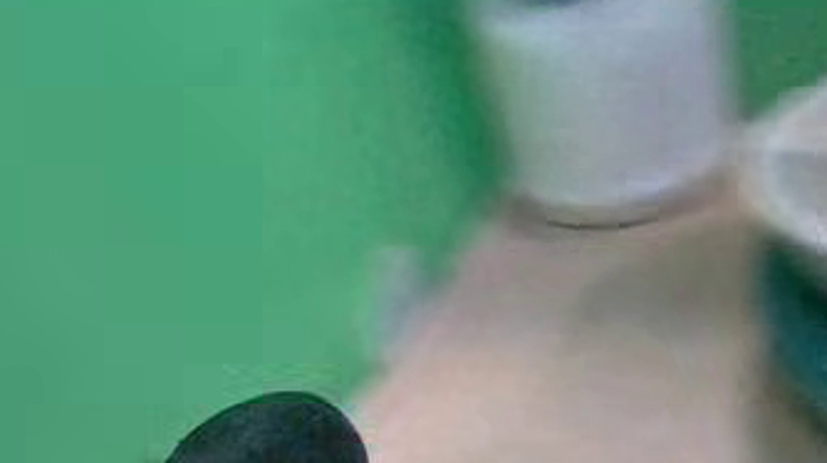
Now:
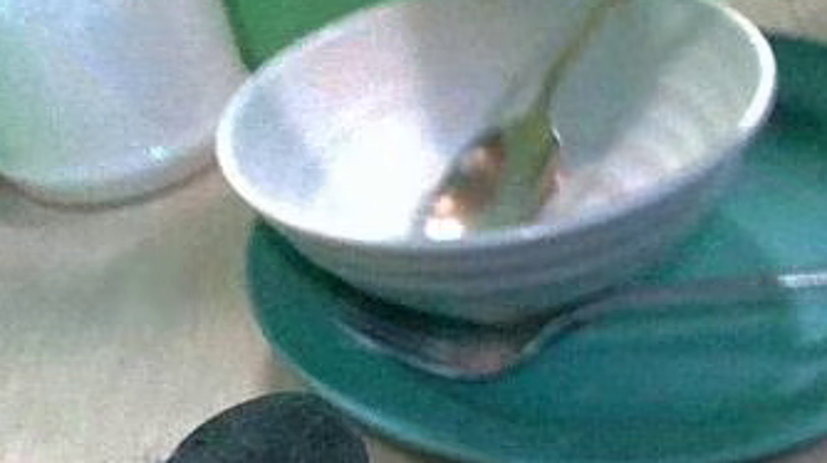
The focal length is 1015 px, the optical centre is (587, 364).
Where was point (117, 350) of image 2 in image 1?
[617, 353]
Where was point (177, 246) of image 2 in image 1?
[668, 268]
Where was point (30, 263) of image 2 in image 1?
[543, 270]
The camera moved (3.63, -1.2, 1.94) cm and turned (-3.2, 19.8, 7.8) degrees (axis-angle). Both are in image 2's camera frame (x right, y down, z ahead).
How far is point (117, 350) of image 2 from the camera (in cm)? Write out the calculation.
In image 1: (617, 353)
Lens distortion: small
With the camera's turn undone = (617, 353) rotated by (3.2, -19.8, -7.8) degrees = (250, 315)
Disparity in x = 250 − 117 = 133 px
Pixels from centre = 250 − 587 = -337 px
Depth = (focal length × move right − pixels from centre × move ahead) / disparity = (1015 × 3.63 − (-337) × 1.94) / 133 = (3684.45 − (-653.78)) / 133 = 4338.23 / 133 = 32.6 cm
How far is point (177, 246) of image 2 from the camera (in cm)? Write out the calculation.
In image 1: (668, 268)
Lens distortion: small
With the camera's turn undone = (668, 268) rotated by (3.2, -19.8, -7.8) degrees = (292, 220)
Disparity in x = 292 − 177 = 115 px
Pixels from centre = 292 − 587 = -295 px
Depth = (focal length × move right − pixels from centre × move ahead) / disparity = (1015 × 3.63 − (-295) × 1.94) / 115 = (3684.45 − (-572.3)) / 115 = 4256.75 / 115 = 37.0 cm
